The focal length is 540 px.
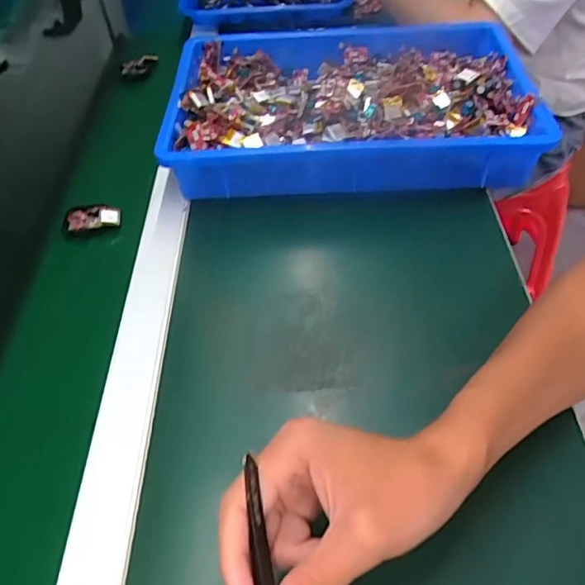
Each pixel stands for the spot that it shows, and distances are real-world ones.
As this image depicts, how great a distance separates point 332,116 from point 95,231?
0.26m

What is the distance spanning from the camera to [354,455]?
0.869ft

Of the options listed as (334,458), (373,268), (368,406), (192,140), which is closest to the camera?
(334,458)

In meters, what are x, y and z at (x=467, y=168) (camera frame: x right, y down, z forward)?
(0.163, -0.115, 0.502)

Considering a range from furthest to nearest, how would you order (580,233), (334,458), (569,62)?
1. (580,233)
2. (569,62)
3. (334,458)

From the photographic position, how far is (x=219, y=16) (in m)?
0.74

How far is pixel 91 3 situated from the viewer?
1489mm

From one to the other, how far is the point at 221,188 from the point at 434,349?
0.25m

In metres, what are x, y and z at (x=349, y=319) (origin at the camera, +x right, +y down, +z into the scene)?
(0.047, 0.022, 0.444)

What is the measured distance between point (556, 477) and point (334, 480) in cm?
18.4

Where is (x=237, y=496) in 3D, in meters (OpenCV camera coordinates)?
(-0.026, 0.097, 0.256)

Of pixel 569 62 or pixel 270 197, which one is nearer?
pixel 270 197

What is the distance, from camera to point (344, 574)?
0.786ft

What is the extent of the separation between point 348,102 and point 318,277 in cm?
21.0

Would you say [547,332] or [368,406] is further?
[368,406]

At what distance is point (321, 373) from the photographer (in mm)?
406

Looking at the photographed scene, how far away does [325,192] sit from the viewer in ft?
1.74

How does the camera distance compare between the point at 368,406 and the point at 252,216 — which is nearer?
the point at 368,406

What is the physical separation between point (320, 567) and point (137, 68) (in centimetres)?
68.7

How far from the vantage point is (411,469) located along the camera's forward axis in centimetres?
26.8

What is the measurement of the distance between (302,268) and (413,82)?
249mm

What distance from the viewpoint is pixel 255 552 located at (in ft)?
0.80

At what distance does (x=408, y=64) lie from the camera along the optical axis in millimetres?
582
